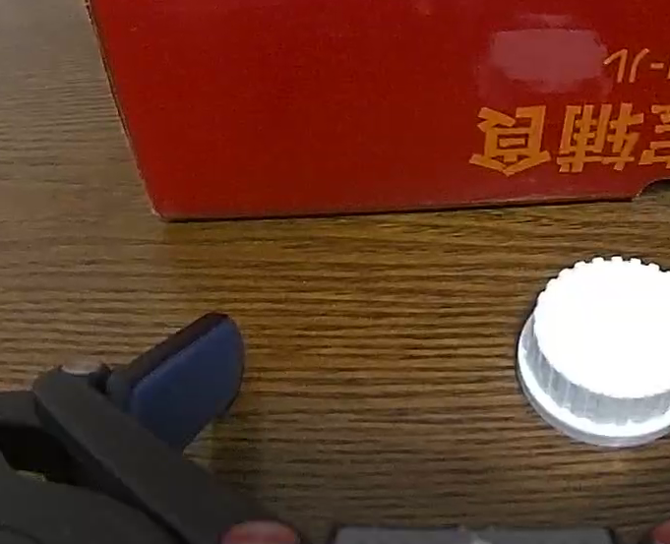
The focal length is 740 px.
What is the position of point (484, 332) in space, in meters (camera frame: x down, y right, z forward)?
(0.014, 0.034, 0.166)

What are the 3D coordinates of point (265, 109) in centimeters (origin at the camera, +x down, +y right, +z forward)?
(-3.8, -1.7, 17.1)

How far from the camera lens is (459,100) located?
6.45 inches

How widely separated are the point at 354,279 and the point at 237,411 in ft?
0.148

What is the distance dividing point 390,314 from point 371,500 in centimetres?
4.8

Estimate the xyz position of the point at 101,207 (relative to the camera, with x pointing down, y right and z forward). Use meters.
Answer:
(-0.017, -0.071, 0.216)

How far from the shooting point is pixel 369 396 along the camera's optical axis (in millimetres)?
159

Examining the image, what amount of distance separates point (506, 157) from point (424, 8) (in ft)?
0.155

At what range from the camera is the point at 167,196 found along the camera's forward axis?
19.6 cm

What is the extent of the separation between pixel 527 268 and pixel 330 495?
0.247ft

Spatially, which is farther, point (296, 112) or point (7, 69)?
point (7, 69)

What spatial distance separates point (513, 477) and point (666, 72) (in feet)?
0.321

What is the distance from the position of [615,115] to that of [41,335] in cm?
15.5

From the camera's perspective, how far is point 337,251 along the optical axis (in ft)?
0.625

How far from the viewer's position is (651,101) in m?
0.160

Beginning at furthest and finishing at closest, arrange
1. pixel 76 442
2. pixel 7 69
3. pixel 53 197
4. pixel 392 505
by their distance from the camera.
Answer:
pixel 7 69
pixel 53 197
pixel 392 505
pixel 76 442

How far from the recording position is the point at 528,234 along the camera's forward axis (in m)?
0.185

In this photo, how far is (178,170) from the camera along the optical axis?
0.188 m

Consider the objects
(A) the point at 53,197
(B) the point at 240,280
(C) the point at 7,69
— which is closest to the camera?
(B) the point at 240,280

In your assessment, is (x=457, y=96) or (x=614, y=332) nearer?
(x=614, y=332)

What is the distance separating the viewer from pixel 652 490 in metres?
0.132

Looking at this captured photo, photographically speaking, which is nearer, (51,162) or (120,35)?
(120,35)

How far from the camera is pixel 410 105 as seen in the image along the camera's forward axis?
166 mm
